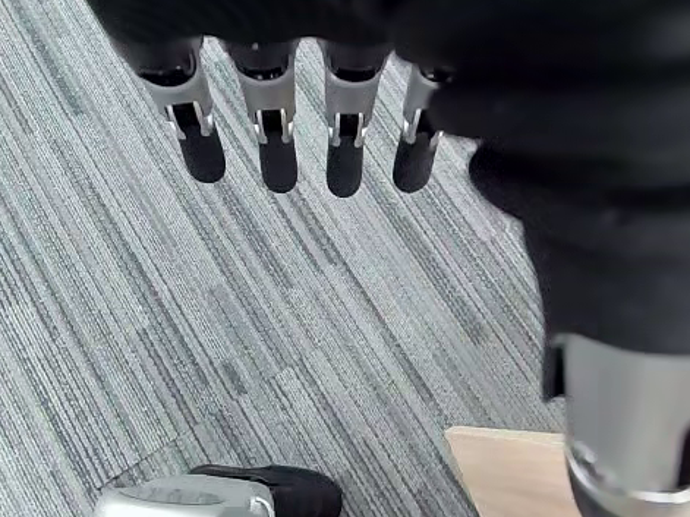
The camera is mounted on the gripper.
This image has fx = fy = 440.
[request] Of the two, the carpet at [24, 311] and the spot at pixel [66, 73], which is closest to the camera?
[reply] carpet at [24, 311]
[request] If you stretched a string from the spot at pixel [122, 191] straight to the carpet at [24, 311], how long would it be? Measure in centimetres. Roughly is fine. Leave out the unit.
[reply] 19
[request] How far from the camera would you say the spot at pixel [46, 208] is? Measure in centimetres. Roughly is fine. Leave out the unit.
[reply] 57
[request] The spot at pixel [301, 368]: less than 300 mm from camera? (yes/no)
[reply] No.
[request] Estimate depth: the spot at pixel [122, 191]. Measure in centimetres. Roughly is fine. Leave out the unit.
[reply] 60
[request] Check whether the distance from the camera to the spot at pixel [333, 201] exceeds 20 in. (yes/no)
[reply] Yes.
